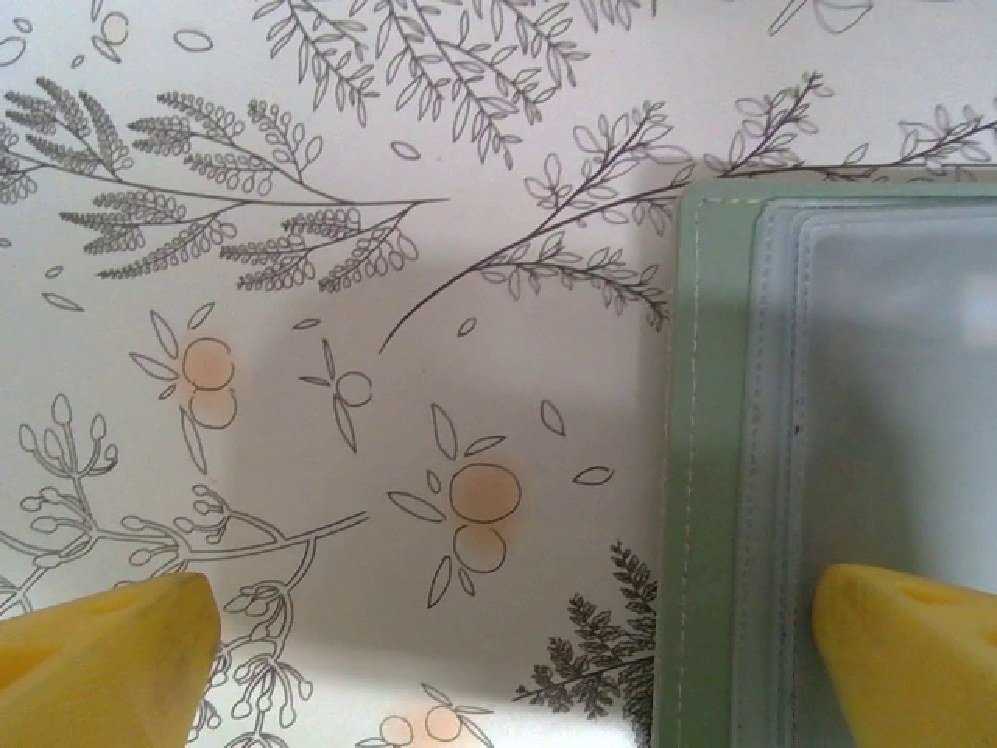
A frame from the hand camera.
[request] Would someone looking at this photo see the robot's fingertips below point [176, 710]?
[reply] no
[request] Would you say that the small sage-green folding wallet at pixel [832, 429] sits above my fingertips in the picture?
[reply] yes
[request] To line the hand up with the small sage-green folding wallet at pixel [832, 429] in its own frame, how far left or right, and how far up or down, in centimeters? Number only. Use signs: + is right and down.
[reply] [5.1, -2.2]
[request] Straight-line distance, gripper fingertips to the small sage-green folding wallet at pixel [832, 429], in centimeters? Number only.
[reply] 5.7
